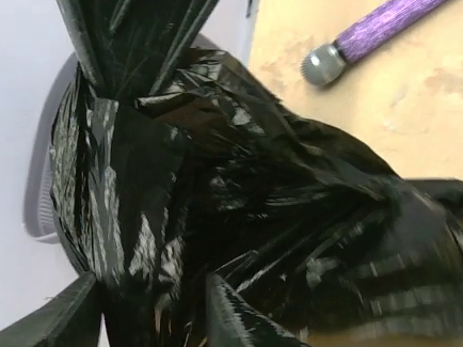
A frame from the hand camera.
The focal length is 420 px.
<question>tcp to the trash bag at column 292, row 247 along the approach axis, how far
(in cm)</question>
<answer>1.4</answer>
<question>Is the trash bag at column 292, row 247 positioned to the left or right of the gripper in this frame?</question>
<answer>right</answer>
